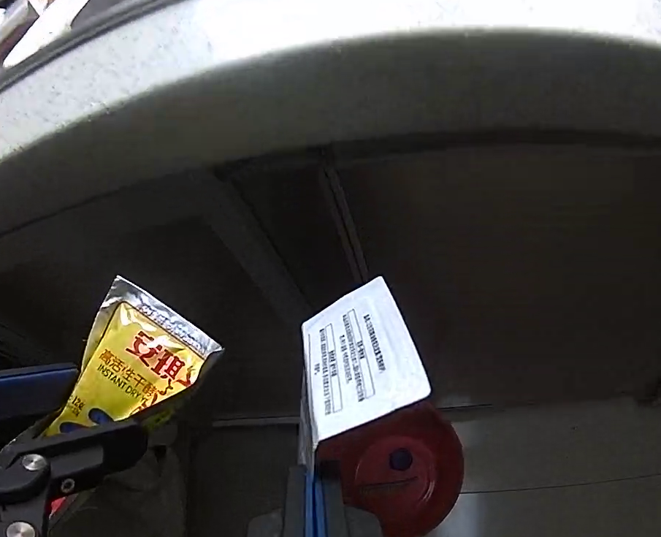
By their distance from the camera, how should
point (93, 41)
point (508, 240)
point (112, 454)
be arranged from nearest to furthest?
point (112, 454), point (93, 41), point (508, 240)

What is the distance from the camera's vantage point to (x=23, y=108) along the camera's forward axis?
199 mm

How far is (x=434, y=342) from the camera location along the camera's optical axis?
17.52 inches

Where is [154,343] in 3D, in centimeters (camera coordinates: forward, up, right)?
(16.2, -2.7, -6.8)

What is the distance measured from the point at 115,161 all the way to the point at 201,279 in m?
0.16

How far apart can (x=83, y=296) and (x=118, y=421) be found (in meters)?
0.21

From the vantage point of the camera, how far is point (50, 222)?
0.20 meters

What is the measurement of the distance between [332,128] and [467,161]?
2.86 inches

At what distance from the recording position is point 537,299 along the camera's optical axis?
13.73 inches

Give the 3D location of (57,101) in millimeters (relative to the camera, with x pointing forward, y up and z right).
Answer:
(186, 92, -133)

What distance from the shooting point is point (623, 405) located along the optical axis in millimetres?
717

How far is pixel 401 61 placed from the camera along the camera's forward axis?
0.14m

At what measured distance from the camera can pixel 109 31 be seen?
0.21m

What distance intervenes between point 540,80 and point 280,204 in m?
0.14

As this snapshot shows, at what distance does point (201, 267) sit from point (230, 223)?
86 millimetres

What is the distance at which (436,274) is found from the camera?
315mm

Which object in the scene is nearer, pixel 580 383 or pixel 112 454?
pixel 112 454

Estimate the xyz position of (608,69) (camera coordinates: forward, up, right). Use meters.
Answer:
(0.126, 0.076, 0.098)

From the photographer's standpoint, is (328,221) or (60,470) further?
(328,221)

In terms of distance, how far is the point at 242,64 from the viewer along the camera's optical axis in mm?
150

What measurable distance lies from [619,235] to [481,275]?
0.11 meters

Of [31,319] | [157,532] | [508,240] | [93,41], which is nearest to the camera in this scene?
[93,41]

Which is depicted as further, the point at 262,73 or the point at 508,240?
the point at 508,240
